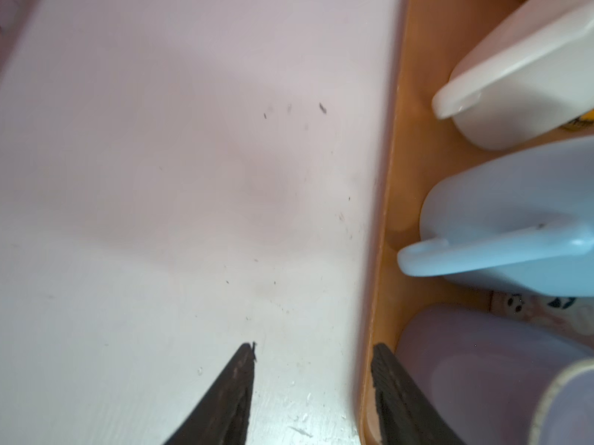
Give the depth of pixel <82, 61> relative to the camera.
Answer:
17.1 cm.
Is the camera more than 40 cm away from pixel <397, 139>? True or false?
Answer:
False.
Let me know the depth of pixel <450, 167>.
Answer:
19.8 cm.
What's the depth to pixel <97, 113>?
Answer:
16.8 cm.
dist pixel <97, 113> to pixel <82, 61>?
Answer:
3.4 cm.
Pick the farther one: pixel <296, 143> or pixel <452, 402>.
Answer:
Pixel <296, 143>.
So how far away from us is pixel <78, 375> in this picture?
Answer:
15.2 cm.
